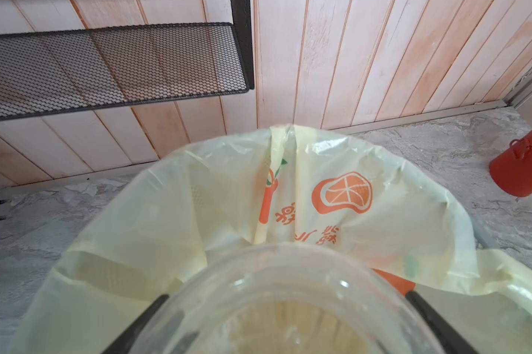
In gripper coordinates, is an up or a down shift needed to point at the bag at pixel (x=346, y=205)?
Down.
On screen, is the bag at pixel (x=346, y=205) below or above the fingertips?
Above.
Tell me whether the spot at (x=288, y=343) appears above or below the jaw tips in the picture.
Below.
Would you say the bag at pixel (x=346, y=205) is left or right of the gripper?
Right.
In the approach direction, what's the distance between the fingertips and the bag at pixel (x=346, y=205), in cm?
11.8 cm.
